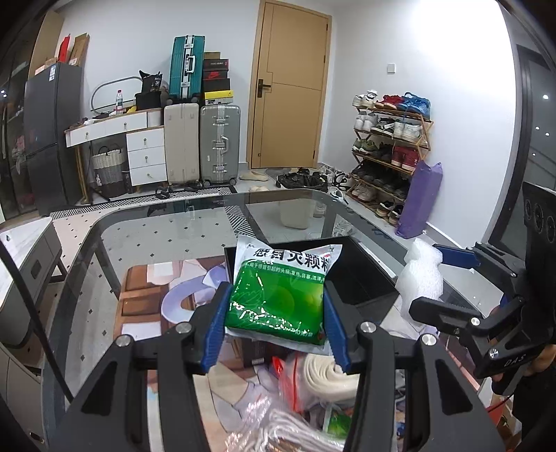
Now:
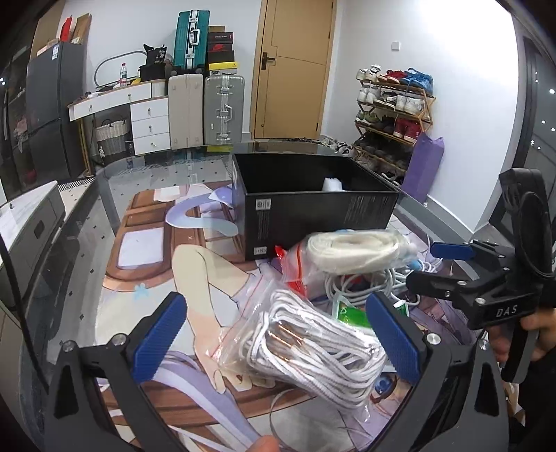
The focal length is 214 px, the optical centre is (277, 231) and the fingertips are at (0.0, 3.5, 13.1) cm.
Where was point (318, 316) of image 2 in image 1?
[310, 436]
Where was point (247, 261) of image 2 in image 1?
[246, 367]
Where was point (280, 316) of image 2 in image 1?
[278, 433]
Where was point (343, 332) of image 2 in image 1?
[330, 447]
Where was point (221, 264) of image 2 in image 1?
[221, 370]
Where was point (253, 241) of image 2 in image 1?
[251, 353]
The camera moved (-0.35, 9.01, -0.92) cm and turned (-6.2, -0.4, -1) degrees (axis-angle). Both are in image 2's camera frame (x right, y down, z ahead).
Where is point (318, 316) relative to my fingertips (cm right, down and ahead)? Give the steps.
Same point in image 1: (310, 436)
Lens distortion: too large to triangulate
Depth by eye ≈ 13.2 cm
Right of the camera ≈ 2.7 cm
Down from the camera ≈ 5.7 cm
Offset = (right, down, depth) − fingertips = (2.7, 5.7, 13.2) − (0.0, 3.5, 13.1) = (2.7, 2.2, 0.1) cm
Would closing now pinch that exact spot? no
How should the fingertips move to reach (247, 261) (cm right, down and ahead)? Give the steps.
Same point in image 1: (246, 367)
Lens distortion: too large to triangulate
Depth by eye ≈ 21.3 cm
Right of the camera = (x − centre x) × depth ÷ focal length = (247 − 277) × 21.3 ÷ 214 = -3.0 cm
Down from the camera = (y − centre y) × depth ÷ focal length = (261 − 231) × 21.3 ÷ 214 = 3.0 cm
Offset = (right, down, depth) − fingertips = (-3.0, 3.0, 21.3) − (0.0, 3.5, 13.1) = (-3.0, -0.5, 8.2) cm
Would closing now pinch that exact spot? no
